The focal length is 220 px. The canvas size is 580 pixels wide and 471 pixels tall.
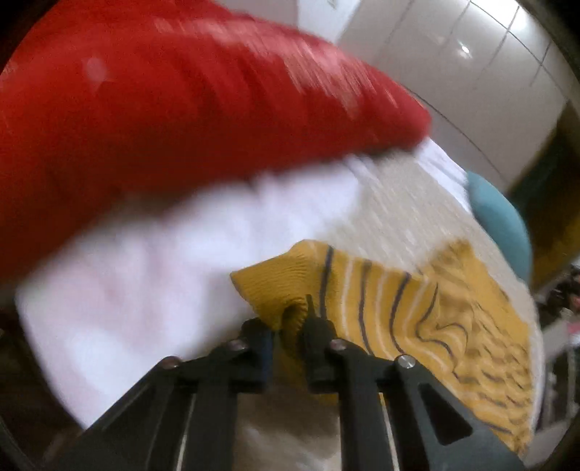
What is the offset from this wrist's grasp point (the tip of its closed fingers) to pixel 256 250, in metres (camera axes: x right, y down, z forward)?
(-0.026, -0.029, 0.041)

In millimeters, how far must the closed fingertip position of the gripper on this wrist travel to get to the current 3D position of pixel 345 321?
44

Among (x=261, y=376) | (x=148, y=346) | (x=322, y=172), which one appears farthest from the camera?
(x=322, y=172)

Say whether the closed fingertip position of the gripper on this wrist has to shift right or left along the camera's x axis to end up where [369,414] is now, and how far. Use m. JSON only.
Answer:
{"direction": "right", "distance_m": 0.021}

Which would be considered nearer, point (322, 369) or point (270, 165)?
point (322, 369)

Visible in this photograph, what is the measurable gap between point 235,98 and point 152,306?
14.8 cm

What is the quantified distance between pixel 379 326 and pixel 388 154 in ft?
1.071

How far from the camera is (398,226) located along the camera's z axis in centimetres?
24.9

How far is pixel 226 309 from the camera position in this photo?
138mm

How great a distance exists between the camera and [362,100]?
0.681 ft

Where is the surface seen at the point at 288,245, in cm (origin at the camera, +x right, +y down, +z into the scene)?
(-0.1, 0.3, 18.3)

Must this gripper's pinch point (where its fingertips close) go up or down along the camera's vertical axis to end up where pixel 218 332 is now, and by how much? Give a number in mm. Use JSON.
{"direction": "down", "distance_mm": 22}

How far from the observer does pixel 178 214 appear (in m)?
0.163

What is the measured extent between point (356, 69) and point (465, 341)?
319 millimetres

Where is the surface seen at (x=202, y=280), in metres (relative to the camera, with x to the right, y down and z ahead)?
(-0.060, 0.026, 0.144)

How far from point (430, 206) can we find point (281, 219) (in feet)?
0.895

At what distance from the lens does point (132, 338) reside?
0.104m

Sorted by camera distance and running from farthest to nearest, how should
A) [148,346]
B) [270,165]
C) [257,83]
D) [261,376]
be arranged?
[270,165]
[257,83]
[148,346]
[261,376]

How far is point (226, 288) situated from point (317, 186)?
15.1 cm

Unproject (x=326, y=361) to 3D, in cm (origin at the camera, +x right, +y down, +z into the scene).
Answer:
(1.3, 4.3, 7.0)

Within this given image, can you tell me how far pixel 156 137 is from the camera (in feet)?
0.331

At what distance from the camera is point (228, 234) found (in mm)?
171

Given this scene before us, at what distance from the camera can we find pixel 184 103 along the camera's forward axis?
0.100 metres

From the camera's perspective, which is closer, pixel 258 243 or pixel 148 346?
pixel 148 346

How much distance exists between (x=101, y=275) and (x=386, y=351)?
0.695 feet

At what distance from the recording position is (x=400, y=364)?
0.062 m
